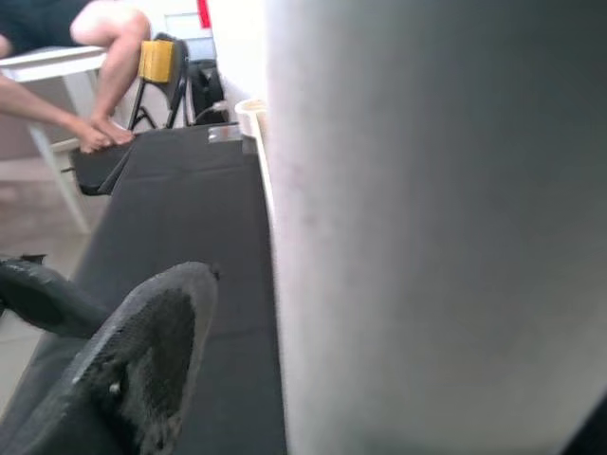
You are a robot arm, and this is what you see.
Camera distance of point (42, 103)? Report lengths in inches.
41.5 in.
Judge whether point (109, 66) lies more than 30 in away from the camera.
Yes.
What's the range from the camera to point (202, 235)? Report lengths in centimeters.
42.8 cm.
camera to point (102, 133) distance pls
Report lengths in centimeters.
113.3 cm.
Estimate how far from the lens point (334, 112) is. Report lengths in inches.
1.7 in.
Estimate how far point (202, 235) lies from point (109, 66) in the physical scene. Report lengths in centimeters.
88.0 cm.
